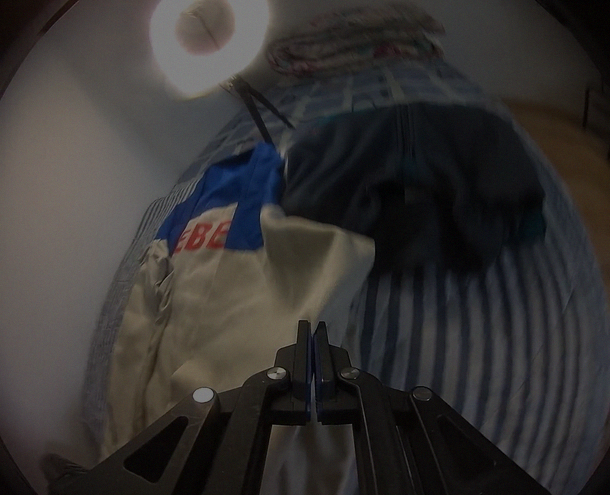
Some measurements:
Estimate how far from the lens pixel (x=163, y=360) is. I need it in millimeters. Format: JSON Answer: {"result_mm": 256}
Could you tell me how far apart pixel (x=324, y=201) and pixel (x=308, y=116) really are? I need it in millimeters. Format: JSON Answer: {"result_mm": 431}
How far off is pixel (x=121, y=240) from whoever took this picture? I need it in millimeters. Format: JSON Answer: {"result_mm": 535}
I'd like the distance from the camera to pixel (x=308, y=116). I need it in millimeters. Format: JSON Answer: {"result_mm": 525}
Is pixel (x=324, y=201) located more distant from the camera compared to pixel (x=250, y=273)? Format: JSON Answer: {"result": false}
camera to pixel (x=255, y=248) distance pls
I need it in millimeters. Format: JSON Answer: {"result_mm": 289}
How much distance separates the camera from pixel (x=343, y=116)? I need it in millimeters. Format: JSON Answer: {"result_mm": 274}
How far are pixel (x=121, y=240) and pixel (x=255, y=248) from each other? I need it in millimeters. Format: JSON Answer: {"result_mm": 536}
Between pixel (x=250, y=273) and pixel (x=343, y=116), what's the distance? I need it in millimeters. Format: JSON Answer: {"result_mm": 243}
